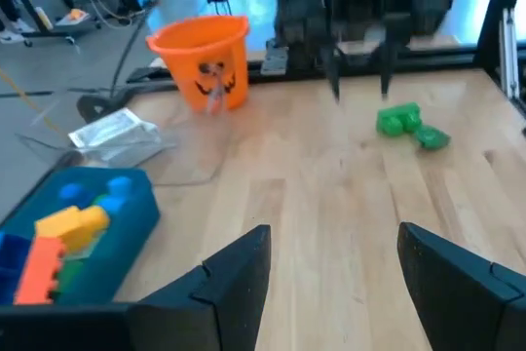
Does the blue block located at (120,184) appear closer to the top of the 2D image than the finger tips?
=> yes
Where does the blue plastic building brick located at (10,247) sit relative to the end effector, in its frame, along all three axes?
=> left 27.8 centimetres / down 10.0 centimetres / forward 14.9 centimetres
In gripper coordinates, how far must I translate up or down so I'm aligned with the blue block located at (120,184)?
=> down 7.5 centimetres
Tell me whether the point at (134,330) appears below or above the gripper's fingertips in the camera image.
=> below
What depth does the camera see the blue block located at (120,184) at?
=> about 36.3 centimetres
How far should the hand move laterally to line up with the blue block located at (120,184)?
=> left 22.4 centimetres
